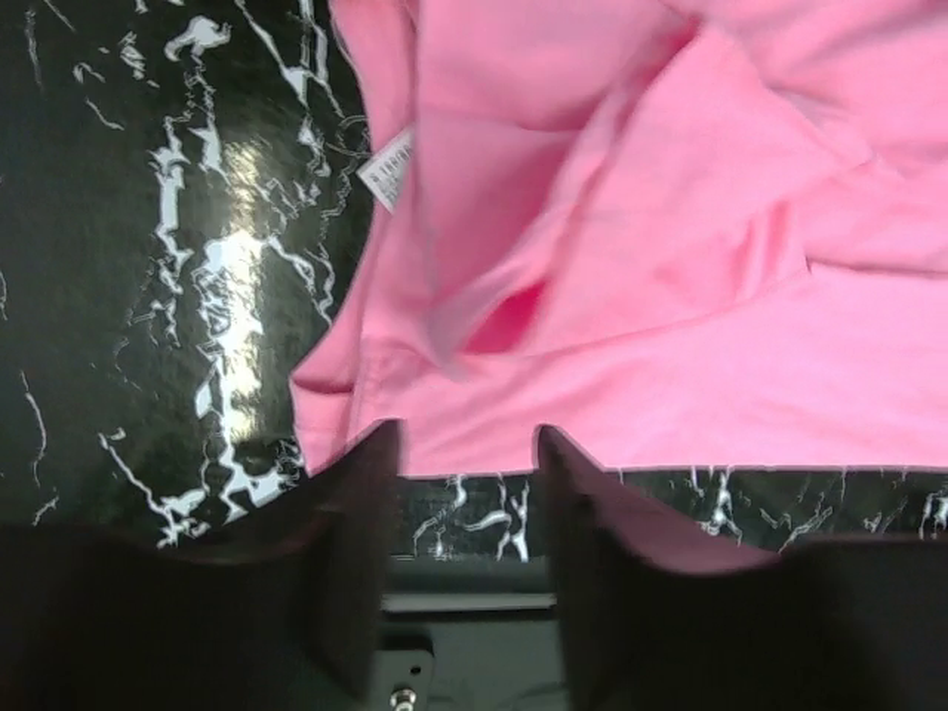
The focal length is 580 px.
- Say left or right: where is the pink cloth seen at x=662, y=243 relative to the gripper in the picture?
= right
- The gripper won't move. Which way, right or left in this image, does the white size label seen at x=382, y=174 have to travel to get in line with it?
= right
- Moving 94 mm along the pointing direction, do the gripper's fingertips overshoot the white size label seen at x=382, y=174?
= nope
